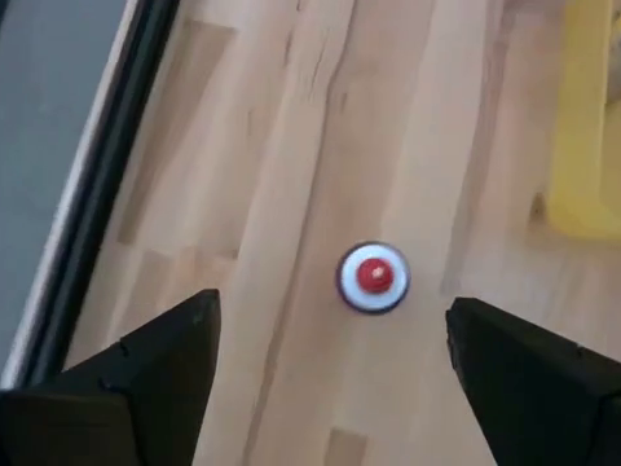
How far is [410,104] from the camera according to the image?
285mm

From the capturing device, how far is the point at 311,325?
27.0 cm

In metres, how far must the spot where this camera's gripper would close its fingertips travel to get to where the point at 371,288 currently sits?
0.06

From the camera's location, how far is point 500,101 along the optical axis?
279mm

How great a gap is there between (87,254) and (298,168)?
156 mm

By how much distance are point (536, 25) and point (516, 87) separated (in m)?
0.05

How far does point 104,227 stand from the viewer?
0.29 m

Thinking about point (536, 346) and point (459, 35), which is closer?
point (536, 346)

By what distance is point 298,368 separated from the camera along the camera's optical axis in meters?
0.27

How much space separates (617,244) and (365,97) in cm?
18.3

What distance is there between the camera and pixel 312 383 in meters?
0.26

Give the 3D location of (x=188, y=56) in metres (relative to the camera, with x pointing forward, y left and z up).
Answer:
(0.306, 0.090, 0.130)

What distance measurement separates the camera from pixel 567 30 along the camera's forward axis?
28.1 centimetres

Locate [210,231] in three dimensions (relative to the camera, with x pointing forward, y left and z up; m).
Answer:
(0.285, 0.069, 0.001)

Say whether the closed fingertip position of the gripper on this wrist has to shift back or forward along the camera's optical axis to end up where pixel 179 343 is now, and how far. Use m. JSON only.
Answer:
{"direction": "back", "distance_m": 0.037}

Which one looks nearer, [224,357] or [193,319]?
[193,319]

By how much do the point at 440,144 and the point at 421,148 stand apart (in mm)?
13

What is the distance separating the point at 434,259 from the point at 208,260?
148 mm

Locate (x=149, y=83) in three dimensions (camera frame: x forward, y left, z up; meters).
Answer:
(0.304, 0.118, 0.110)

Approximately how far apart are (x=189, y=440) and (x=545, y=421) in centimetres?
6.5

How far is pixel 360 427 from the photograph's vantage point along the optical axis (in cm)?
25.8

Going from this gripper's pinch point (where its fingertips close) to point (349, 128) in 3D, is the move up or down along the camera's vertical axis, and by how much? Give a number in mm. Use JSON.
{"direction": "up", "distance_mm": 91}

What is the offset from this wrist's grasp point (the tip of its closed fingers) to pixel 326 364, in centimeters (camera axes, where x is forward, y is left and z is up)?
(15.6, -0.3, -6.3)

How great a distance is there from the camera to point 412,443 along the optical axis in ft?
0.83

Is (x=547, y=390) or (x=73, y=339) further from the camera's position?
(x=73, y=339)
